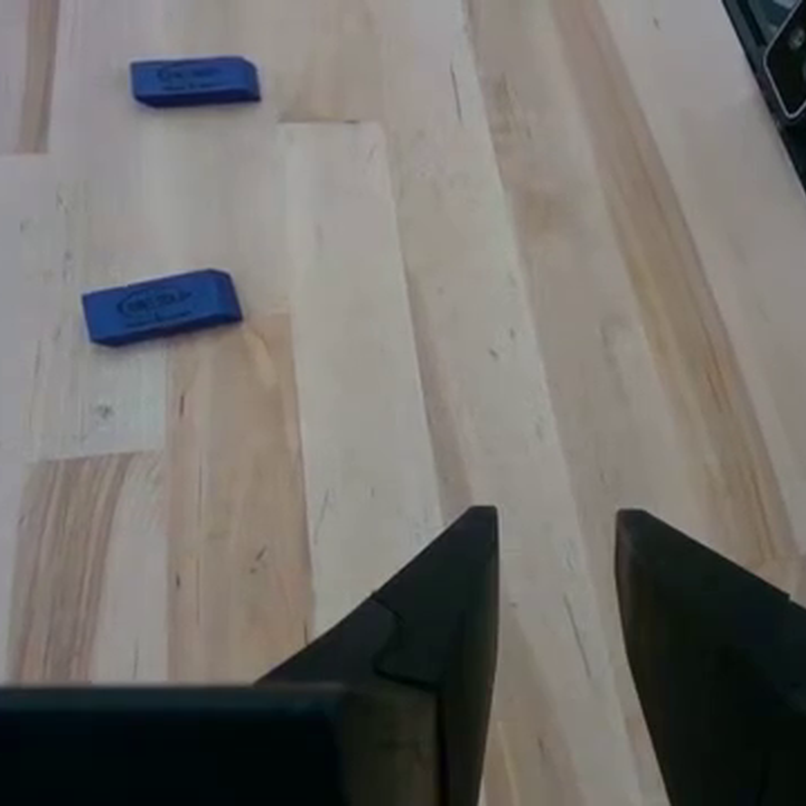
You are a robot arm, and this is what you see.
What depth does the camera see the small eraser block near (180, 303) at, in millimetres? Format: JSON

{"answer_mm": 250}

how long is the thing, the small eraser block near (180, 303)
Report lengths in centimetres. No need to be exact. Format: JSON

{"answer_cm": 5}

